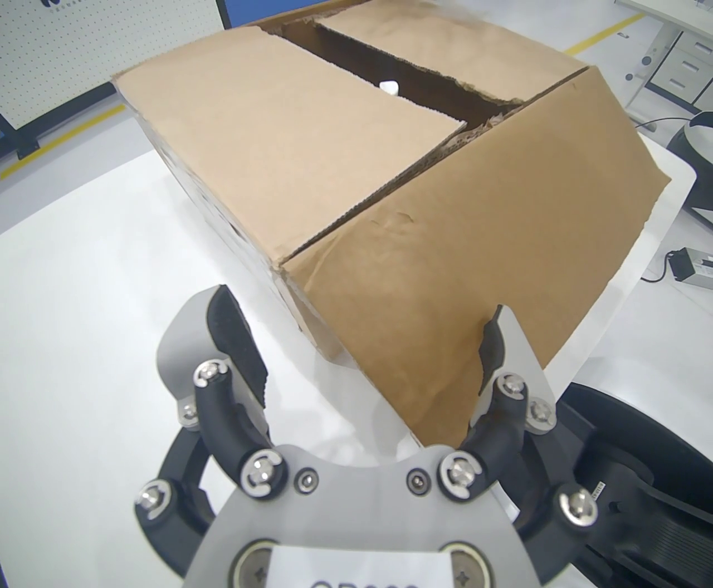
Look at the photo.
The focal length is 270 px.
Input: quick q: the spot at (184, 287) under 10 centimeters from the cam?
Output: No
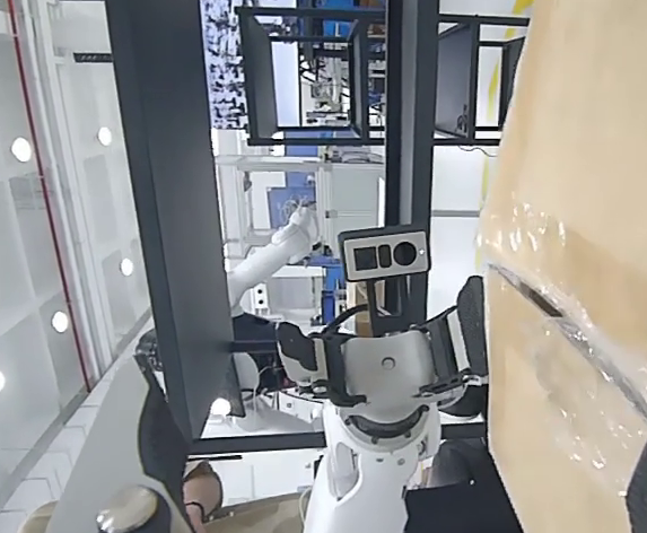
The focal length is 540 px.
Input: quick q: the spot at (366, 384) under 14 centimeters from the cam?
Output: No
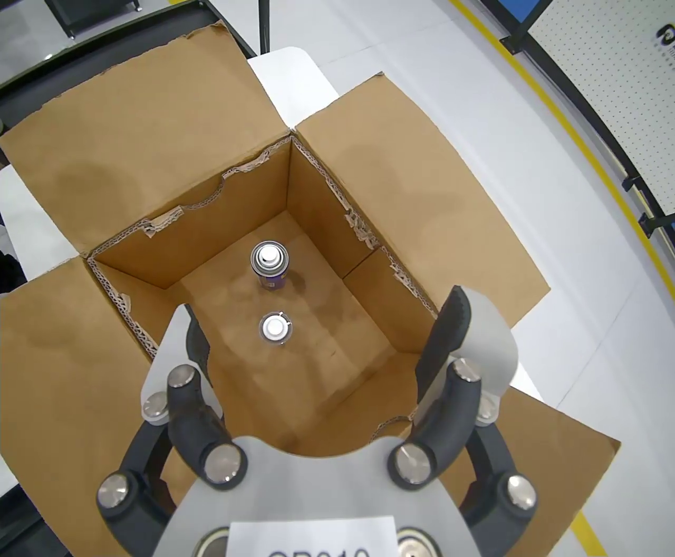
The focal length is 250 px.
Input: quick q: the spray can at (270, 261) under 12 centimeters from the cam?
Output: No
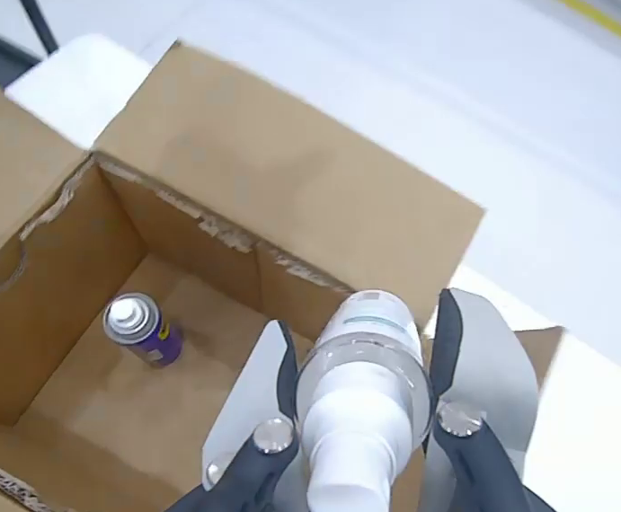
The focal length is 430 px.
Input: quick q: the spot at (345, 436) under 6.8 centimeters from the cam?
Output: No
